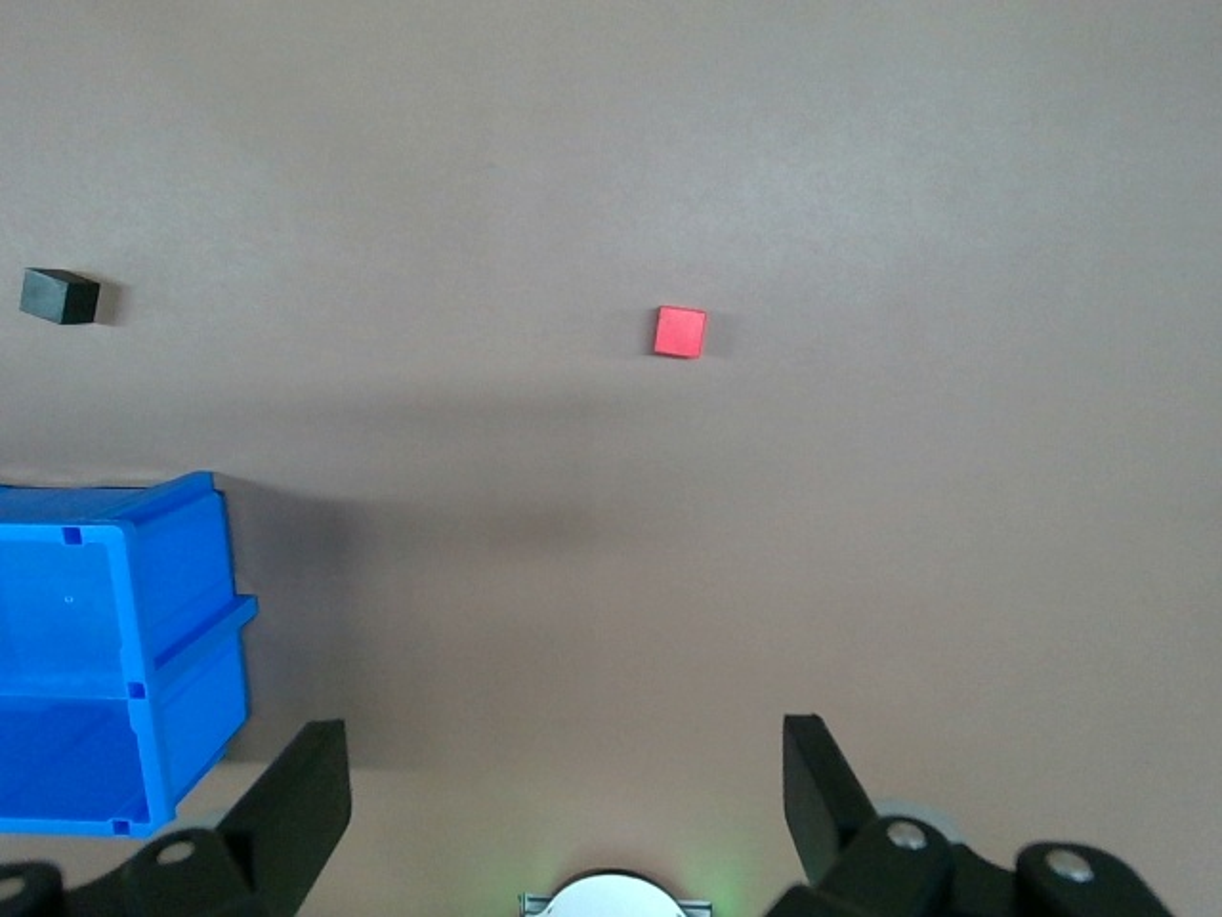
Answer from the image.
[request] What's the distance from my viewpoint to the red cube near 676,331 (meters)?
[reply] Its depth is about 0.560 m.
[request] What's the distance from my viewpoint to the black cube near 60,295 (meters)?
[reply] Its depth is about 0.578 m.
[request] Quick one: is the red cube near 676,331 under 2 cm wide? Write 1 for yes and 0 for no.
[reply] 0
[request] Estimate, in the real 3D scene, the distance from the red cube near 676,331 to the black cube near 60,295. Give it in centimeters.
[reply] Estimated: 48.7 cm.
